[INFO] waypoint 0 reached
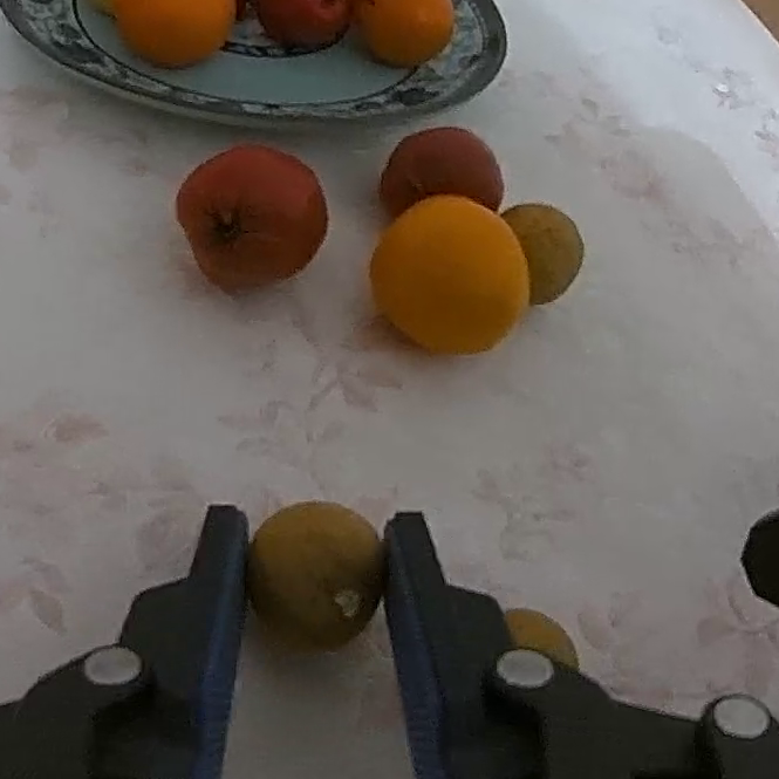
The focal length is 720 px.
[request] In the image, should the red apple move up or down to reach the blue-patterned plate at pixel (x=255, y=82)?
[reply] Up
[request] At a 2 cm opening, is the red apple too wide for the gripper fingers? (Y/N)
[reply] Y
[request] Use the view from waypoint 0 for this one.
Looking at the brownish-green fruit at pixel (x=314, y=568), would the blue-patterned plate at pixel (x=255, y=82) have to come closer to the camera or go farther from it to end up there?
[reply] Closer
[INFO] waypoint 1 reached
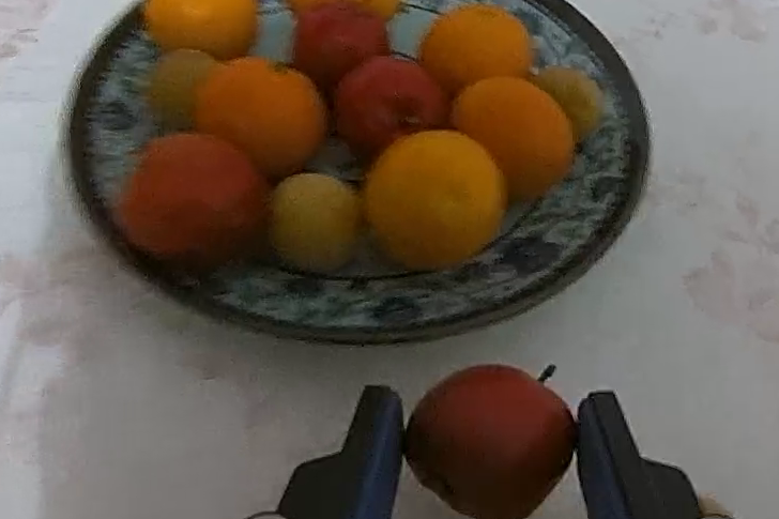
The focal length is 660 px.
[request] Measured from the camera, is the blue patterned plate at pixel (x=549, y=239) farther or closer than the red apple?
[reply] Farther
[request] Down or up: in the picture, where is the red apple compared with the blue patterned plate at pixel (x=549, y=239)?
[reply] Down
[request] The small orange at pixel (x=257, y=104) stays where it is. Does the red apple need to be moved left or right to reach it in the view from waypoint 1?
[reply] Left
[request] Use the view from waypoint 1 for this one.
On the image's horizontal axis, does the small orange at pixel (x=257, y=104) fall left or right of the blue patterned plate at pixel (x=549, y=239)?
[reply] Left
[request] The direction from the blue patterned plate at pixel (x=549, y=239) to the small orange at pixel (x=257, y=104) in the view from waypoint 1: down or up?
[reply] Up
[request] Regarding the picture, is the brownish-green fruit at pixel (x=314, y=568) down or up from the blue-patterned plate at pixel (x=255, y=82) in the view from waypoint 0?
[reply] Down
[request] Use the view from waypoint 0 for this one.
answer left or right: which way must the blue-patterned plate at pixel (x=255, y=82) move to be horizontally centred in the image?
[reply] Right
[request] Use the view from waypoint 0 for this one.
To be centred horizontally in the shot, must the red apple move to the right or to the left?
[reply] Right
